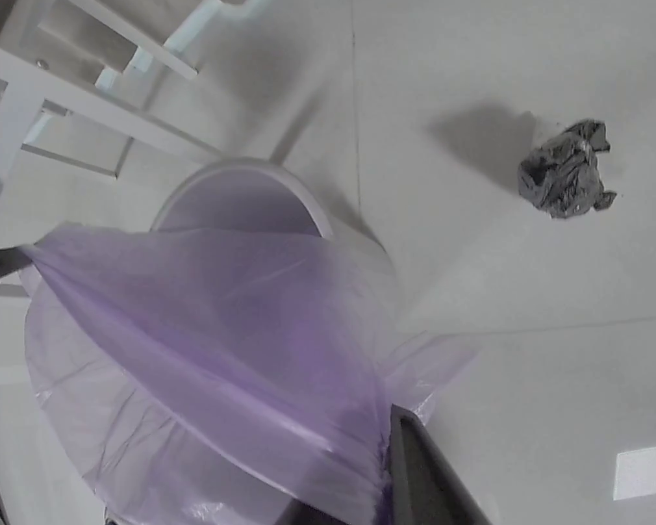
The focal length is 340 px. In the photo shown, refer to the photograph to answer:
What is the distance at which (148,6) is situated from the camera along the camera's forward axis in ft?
2.030

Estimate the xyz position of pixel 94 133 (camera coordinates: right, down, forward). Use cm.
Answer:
(-71.7, -36.9, 87.5)

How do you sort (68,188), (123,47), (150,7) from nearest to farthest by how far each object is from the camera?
(150,7), (123,47), (68,188)

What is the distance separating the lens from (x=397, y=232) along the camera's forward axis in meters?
0.452

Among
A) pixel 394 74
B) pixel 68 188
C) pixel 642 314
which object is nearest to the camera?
pixel 642 314

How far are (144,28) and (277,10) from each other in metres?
0.345

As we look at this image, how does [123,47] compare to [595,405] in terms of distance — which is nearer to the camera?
[595,405]

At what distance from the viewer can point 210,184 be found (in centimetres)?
29.7

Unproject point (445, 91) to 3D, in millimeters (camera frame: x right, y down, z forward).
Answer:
(167, -248, 430)

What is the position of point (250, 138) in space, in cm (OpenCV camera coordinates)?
(-14.5, -22.2, 58.3)

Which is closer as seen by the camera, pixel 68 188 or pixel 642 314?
pixel 642 314

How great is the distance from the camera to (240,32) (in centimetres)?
63.7

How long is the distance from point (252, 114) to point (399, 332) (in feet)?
1.511

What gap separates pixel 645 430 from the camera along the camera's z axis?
0.285 meters

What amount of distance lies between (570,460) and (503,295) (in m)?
0.241

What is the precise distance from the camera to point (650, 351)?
292mm

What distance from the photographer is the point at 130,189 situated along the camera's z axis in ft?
2.440

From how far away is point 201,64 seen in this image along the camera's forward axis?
0.680 meters

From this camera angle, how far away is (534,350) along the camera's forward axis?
1.186 ft

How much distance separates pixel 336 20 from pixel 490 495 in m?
0.806

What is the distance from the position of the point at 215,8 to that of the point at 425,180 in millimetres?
716

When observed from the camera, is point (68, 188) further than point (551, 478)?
Yes

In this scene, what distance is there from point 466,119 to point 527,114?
0.086 meters
